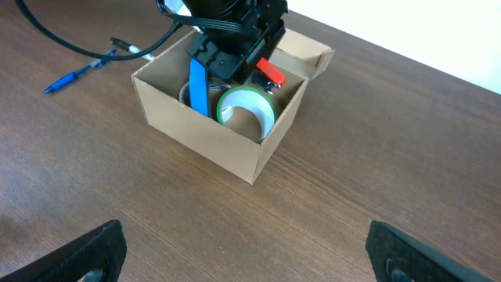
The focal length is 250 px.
jaw tips to the masking-tape roll at <244, 97> forward along the gripper's axis (inches) = 12
